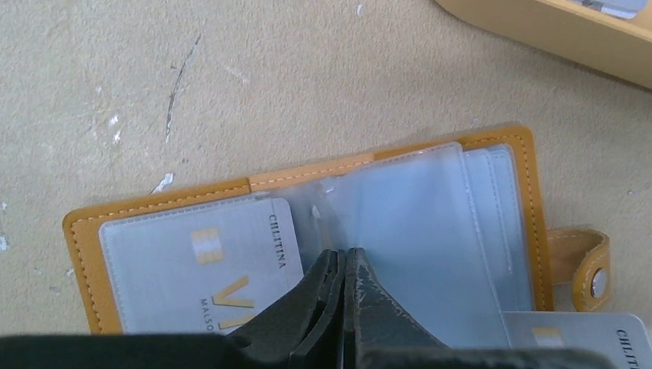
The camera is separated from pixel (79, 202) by 15 cm.
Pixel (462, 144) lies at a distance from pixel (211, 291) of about 10 cm.
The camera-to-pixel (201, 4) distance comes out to 14 cm.
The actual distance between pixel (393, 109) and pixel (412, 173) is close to 2 cm.
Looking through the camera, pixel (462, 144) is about 15 cm away.
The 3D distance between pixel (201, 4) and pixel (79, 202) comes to 8 cm.
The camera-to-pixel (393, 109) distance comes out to 15 cm.
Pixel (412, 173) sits 15 cm from the camera.
